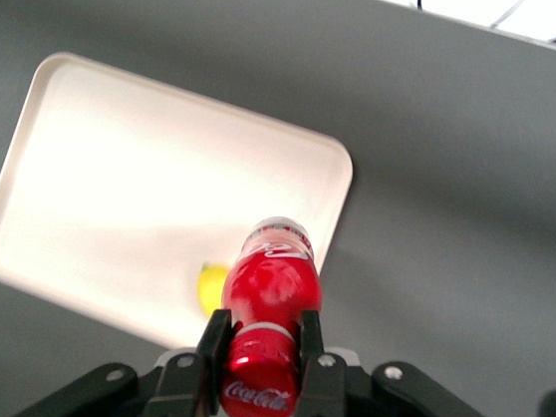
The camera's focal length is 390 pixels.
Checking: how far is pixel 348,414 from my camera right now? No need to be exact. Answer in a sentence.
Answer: It's 86 mm away.
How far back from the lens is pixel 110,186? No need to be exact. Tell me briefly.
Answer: Approximately 433 mm.
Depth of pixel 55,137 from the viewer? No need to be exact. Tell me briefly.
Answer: 439 mm from the camera.
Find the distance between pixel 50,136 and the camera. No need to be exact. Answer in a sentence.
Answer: The camera is 439 mm from pixel 50,136.
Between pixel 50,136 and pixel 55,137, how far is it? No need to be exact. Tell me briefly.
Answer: roughly 6 mm
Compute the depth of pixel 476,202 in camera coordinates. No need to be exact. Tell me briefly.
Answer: Close to 401 mm.
